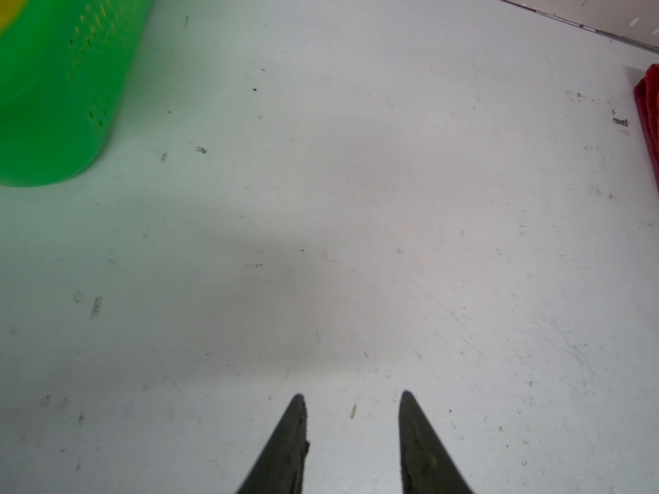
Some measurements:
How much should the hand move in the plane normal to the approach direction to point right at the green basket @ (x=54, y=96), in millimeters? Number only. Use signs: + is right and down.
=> -130, -87
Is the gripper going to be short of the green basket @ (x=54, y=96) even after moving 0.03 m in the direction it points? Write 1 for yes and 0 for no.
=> 1
